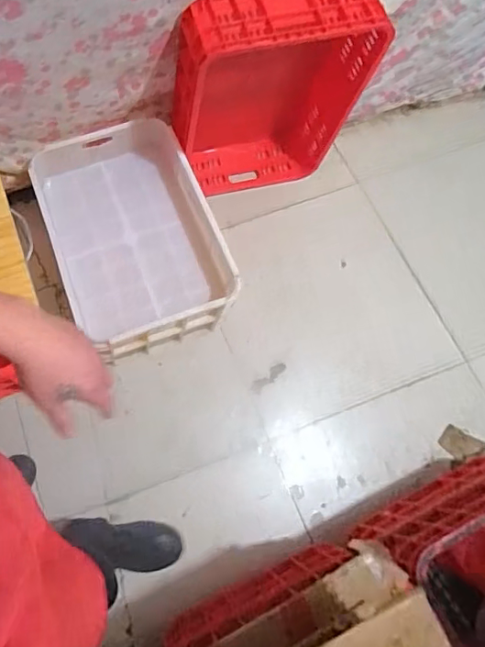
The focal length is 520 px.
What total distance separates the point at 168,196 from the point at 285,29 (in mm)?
510

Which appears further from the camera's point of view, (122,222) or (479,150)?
(479,150)

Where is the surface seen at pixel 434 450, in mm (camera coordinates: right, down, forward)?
(441, 285, 1507)

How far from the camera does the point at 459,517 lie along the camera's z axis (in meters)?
1.092

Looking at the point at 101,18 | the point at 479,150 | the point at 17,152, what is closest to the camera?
the point at 101,18

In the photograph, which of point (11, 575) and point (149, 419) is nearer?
point (11, 575)

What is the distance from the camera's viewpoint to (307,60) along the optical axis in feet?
3.994

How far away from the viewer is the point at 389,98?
1.661 metres

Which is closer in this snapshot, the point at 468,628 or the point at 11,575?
the point at 11,575

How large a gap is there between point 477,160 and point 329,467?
3.564 feet

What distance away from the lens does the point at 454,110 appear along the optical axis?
5.915 feet

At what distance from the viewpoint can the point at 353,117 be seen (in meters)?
1.640

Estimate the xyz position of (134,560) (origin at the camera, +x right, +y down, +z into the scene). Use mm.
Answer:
(-269, 513, 1243)

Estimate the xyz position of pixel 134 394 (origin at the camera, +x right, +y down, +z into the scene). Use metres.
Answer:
(-0.310, 0.170, 1.393)

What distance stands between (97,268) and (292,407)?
2.063 ft

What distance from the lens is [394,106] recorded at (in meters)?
1.750

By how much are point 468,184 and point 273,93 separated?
77.8cm

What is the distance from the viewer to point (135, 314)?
1.280 m

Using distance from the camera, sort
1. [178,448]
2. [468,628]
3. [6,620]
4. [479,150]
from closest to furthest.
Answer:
[6,620]
[468,628]
[178,448]
[479,150]

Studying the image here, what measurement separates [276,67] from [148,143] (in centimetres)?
37.4

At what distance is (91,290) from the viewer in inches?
51.09

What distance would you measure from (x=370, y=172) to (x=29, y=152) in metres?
1.088

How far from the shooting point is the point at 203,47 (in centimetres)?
97.1
